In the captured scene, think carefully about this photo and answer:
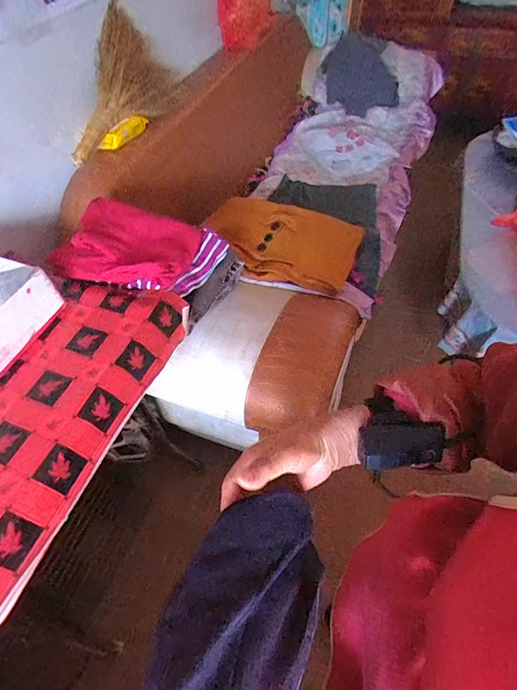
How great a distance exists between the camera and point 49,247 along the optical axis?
934 mm

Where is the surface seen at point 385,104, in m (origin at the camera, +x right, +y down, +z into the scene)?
(0.597, -1.129, 1.796)

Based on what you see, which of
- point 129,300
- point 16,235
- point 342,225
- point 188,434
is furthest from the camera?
point 188,434

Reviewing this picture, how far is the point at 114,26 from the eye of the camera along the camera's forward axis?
94.8 centimetres

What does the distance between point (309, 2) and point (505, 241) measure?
1.471 metres

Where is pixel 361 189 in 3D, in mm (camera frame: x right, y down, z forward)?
(397, -597, 1471)

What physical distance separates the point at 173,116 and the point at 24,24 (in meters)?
0.467

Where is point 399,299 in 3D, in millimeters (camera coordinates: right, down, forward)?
(564, -183, 1533)

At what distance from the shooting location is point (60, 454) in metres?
0.555

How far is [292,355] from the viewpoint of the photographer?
797 millimetres

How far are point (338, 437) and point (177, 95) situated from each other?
3.801 ft

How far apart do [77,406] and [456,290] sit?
3.642 ft

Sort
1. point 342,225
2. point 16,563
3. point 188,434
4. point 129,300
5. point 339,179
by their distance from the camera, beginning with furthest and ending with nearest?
point 339,179 → point 188,434 → point 342,225 → point 129,300 → point 16,563

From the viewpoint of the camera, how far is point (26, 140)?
84.5 centimetres

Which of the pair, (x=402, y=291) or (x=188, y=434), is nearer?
(x=188, y=434)

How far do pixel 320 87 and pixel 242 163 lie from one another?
0.680 m

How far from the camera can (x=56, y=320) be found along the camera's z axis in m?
0.711

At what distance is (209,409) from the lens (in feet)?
2.776

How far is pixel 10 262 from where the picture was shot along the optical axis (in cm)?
66.9

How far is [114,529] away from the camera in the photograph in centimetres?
117.8

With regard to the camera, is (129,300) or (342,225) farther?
(342,225)

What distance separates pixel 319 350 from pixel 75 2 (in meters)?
0.940

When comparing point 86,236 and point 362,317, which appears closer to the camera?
point 86,236
